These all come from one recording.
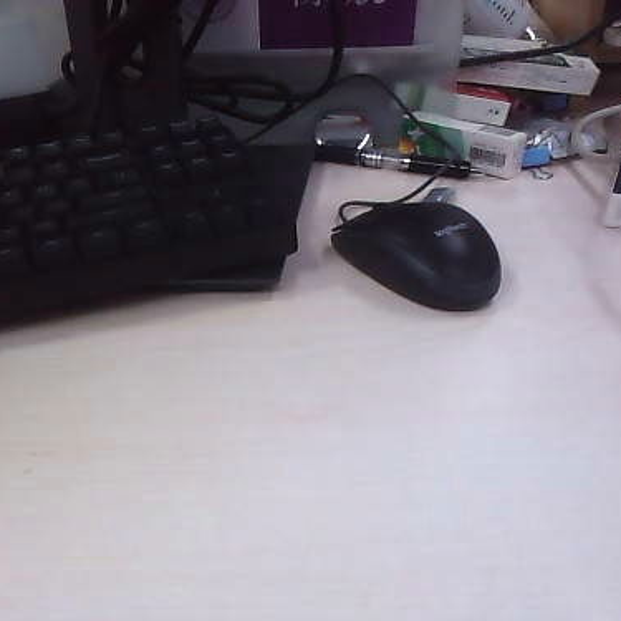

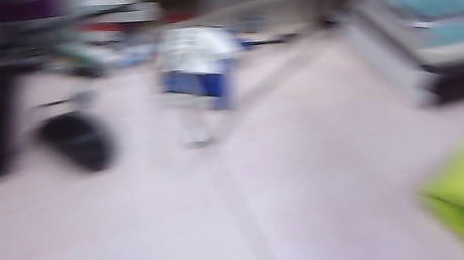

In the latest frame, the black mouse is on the left.
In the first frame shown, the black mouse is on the right.
